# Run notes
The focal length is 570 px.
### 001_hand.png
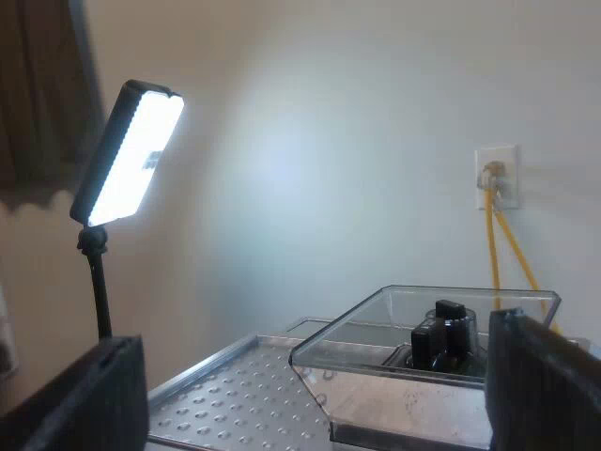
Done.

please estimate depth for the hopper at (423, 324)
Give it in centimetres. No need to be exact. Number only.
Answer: 37
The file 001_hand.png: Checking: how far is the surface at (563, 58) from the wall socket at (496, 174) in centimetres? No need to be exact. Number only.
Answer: 24
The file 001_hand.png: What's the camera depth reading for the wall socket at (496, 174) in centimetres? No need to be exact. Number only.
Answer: 112
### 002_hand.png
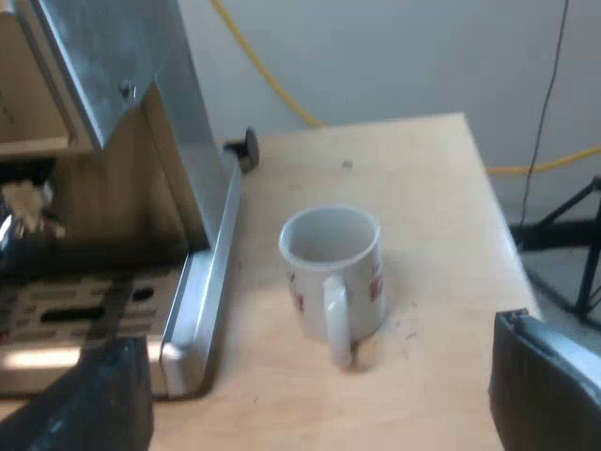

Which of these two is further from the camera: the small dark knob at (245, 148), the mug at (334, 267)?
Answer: small dark knob
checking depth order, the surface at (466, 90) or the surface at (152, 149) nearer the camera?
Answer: surface at (152, 149)
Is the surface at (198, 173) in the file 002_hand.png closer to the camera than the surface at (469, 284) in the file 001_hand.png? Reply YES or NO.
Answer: YES.
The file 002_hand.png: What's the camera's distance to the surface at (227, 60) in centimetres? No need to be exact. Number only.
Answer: 126
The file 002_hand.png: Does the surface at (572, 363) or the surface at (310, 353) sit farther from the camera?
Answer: surface at (310, 353)
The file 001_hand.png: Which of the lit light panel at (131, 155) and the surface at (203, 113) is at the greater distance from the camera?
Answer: surface at (203, 113)
